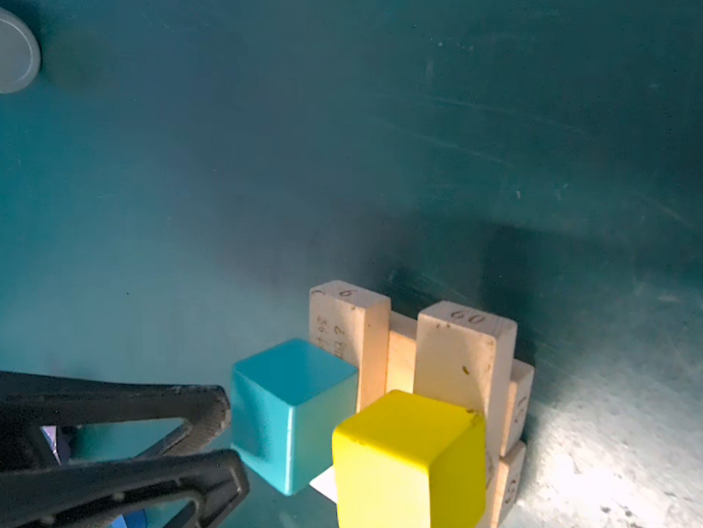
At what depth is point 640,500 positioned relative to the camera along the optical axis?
134 millimetres

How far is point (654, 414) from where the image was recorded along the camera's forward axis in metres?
0.128

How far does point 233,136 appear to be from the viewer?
22.7 centimetres

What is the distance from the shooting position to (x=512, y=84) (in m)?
0.141

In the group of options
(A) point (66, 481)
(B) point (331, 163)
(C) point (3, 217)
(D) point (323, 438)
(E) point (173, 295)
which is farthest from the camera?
(C) point (3, 217)

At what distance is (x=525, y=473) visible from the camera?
158 millimetres

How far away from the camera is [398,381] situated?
0.550ft

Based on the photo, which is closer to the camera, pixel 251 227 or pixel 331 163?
pixel 331 163

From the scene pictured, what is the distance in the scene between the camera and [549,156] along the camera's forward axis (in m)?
0.137

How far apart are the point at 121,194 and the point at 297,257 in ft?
0.498

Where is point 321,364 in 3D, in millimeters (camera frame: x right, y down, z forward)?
(-9, 30, 159)

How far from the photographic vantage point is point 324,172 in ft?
0.636

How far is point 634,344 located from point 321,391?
8.9 cm

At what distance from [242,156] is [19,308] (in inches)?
15.05

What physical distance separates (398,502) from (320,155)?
124mm

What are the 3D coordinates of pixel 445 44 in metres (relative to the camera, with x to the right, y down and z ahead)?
(0.029, -0.062, 0.152)

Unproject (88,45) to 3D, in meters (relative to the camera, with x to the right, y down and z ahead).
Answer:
(-0.151, -0.117, 0.300)

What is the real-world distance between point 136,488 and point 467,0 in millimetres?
154

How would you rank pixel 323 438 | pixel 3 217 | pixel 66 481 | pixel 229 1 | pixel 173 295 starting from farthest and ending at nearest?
pixel 3 217
pixel 173 295
pixel 229 1
pixel 323 438
pixel 66 481

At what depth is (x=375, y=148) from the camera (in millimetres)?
176

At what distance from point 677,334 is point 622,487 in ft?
0.155

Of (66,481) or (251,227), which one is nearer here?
(66,481)

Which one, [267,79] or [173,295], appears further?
[173,295]
